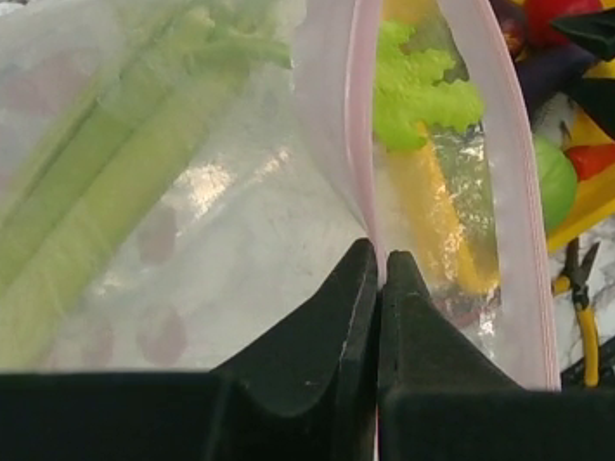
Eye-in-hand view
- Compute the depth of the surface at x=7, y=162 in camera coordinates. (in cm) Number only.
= 36.1
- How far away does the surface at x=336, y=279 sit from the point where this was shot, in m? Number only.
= 0.121
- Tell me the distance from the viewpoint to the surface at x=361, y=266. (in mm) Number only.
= 128
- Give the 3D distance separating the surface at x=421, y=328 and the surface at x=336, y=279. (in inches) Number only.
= 1.1
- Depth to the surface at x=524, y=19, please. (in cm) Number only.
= 56.2
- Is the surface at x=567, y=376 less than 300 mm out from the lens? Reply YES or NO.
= NO
